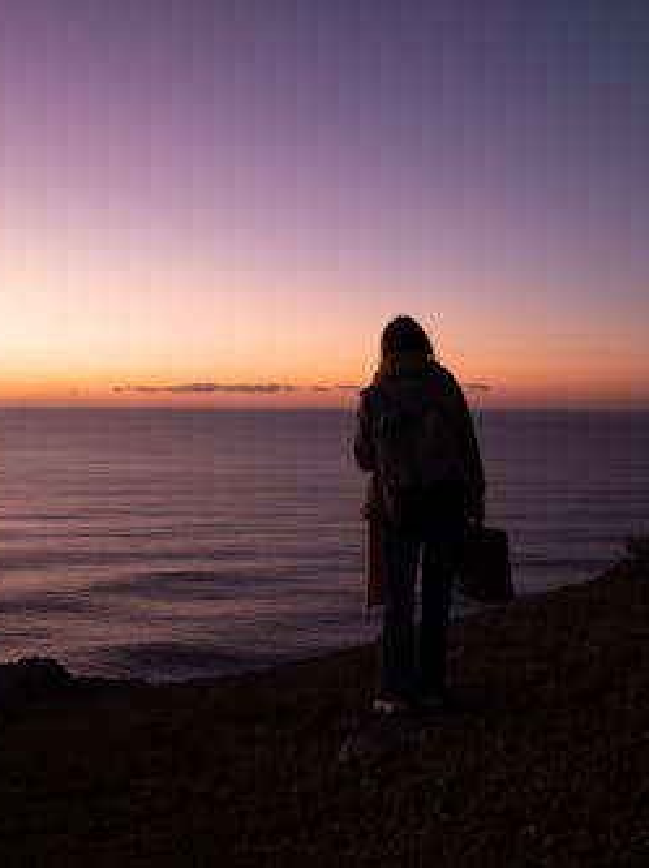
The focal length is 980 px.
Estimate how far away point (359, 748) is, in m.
6.035
